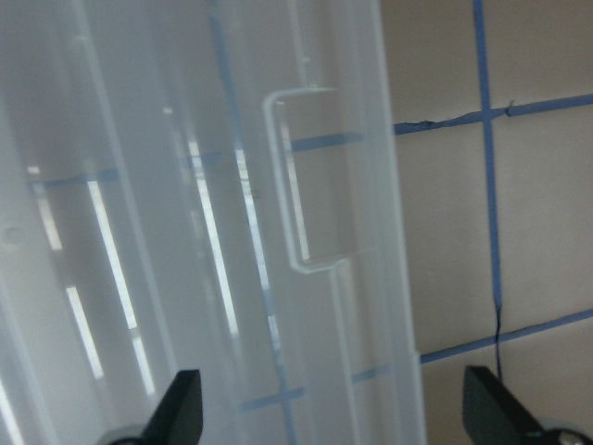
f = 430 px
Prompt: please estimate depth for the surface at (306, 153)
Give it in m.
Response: Depth: 0.385 m.

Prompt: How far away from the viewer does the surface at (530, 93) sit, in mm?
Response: 421 mm from the camera.

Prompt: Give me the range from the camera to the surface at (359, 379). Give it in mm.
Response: Close to 439 mm.

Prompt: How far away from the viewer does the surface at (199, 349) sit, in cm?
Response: The camera is 39.6 cm from the surface at (199, 349).

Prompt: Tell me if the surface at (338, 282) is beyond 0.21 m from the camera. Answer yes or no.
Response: yes

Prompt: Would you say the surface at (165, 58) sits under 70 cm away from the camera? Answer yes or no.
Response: yes

